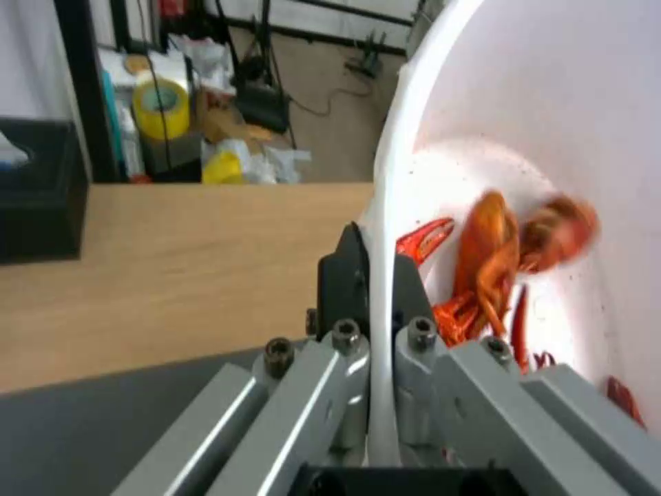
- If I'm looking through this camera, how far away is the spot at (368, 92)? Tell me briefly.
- Relative to the camera, the spot at (368, 92) sits at a depth of 270.0 cm.
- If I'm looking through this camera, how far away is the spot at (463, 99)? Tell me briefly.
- Relative to the camera, the spot at (463, 99) sits at a depth of 18.5 cm.
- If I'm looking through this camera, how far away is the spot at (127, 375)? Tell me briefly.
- Relative to the camera, the spot at (127, 375) sits at a depth of 42.5 cm.
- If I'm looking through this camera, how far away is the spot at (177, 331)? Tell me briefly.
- Relative to the camera, the spot at (177, 331) sits at a depth of 47.0 cm.
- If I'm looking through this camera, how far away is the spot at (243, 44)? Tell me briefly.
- Relative to the camera, the spot at (243, 44) sits at a depth of 246.7 cm.
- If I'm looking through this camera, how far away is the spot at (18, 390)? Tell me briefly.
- Relative to the camera, the spot at (18, 390) sits at a depth of 38.6 cm.
